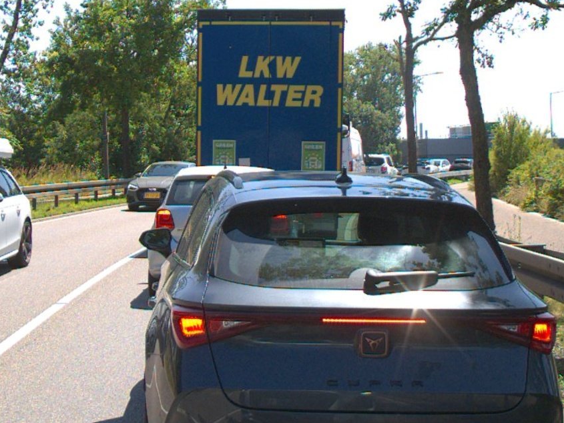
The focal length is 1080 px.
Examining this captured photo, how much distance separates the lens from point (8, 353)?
865 cm

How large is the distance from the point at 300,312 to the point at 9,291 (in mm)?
8947

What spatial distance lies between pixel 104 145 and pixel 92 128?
3.67 feet

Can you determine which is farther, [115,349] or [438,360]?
[115,349]

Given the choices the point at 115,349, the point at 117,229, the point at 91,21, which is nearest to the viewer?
the point at 115,349

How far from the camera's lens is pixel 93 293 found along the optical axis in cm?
1224

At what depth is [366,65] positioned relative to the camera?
730 inches

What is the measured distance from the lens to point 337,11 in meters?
18.6

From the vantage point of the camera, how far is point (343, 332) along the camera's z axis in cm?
396

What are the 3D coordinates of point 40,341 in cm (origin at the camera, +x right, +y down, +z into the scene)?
(-204, 105, 904)

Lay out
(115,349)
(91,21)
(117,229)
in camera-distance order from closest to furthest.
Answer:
(115,349)
(117,229)
(91,21)

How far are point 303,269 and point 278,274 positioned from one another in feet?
0.31

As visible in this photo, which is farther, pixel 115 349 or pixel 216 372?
pixel 115 349

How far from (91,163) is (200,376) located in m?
48.6

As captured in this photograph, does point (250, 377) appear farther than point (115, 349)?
No

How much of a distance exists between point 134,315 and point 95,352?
2233 mm

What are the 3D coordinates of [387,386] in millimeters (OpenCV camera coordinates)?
(363, 581, 3842)

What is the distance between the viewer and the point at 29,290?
40.6 ft

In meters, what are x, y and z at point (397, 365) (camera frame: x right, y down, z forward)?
(0.41, 0.52, 3.94)

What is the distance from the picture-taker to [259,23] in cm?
1864

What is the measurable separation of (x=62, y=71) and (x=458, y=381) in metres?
36.2

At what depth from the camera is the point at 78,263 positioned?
15.7 metres

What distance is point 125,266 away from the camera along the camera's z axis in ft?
50.3
